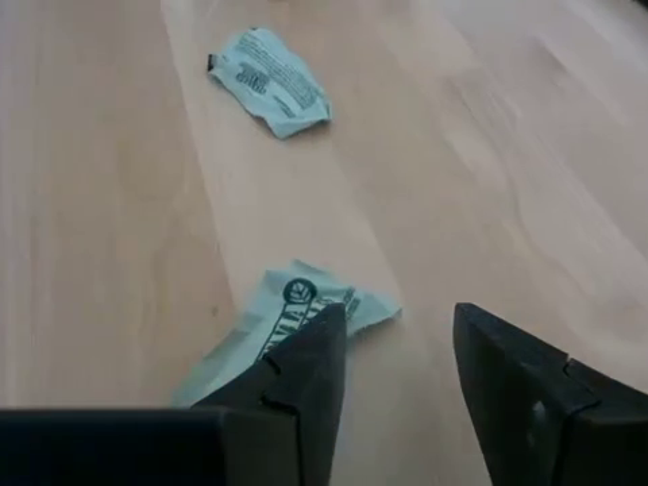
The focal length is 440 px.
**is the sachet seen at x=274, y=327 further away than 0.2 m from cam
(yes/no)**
No.

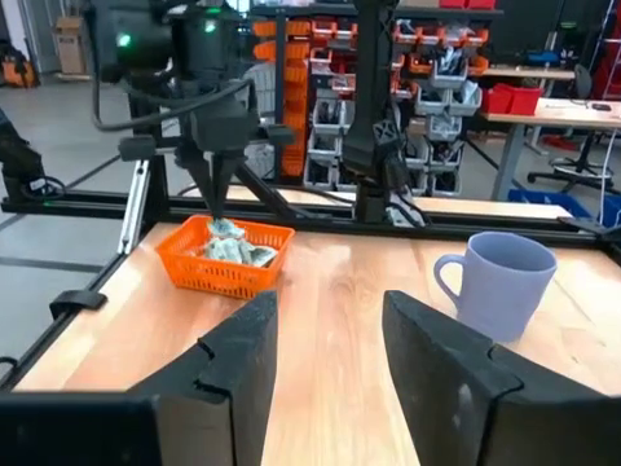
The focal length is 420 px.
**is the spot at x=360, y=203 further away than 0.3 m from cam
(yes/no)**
Yes.

